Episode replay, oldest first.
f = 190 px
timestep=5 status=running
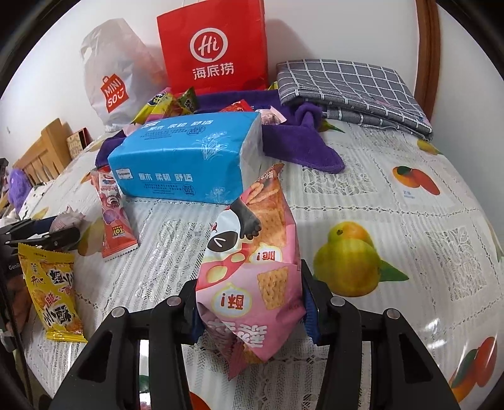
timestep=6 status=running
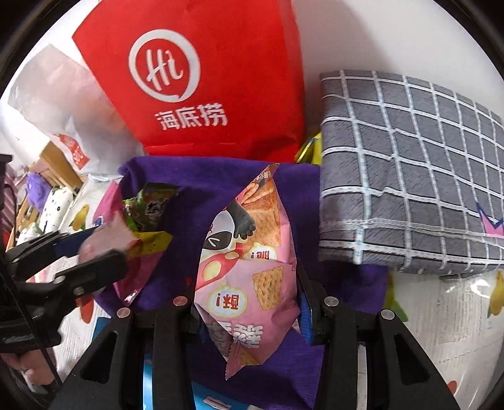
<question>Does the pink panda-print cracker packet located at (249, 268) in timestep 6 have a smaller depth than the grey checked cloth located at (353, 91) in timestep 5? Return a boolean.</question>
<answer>true</answer>
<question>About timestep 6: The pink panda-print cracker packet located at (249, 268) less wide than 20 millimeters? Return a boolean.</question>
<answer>false</answer>
